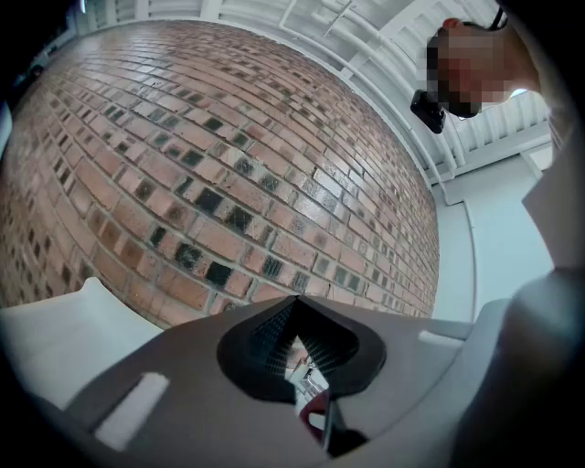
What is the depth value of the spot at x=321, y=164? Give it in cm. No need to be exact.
41 centimeters
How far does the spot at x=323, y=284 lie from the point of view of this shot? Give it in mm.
356 millimeters
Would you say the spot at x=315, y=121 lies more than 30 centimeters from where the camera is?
Yes
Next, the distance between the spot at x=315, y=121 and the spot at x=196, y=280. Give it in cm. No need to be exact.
63 centimeters
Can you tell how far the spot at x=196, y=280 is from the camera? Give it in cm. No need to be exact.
23 centimeters
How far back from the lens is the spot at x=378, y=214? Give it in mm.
515 millimeters
